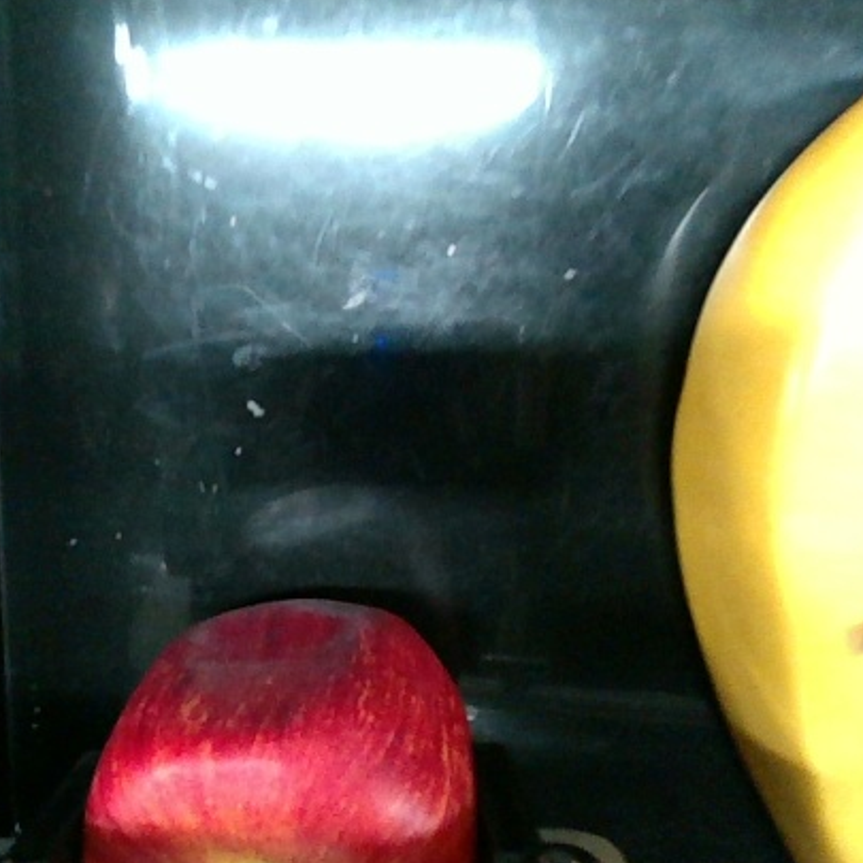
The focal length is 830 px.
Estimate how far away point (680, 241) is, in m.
0.152
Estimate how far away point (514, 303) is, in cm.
15.7
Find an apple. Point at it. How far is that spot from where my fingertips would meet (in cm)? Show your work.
Where the fingertips would meet: at (295, 783), depth ≈ 16.4 cm
Apple: at (282, 802), depth ≈ 11.4 cm
Ahead = object depth − fingertip depth = 11.4 − 16.4 = -5.0 cm
Right of the fingertips ≈ 0.1 cm
Down from the fingertips ≈ -1.6 cm
Total distance = √(ahead² + right² + down²) = √((-5.0)² + 0.1² + (-1.6)²) = 5.3 cm
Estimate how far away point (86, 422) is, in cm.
16.8
